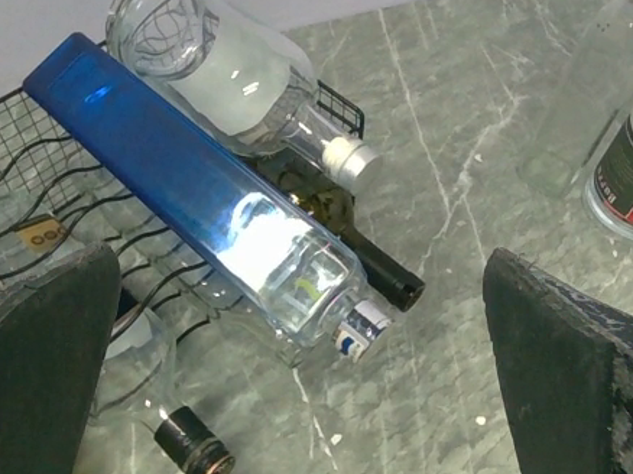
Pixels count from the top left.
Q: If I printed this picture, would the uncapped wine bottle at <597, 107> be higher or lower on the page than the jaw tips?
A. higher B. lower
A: A
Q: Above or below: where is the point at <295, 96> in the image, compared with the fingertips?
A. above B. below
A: A
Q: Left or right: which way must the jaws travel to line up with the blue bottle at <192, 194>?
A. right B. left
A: B
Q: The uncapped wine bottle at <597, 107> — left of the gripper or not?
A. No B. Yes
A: A
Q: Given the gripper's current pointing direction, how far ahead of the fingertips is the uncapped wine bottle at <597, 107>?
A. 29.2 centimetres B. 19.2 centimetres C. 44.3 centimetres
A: A
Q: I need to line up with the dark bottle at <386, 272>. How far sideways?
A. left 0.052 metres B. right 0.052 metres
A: B
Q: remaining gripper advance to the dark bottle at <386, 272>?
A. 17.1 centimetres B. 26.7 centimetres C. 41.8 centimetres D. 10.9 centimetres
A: A
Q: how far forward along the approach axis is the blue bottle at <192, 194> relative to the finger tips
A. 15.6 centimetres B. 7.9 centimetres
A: A
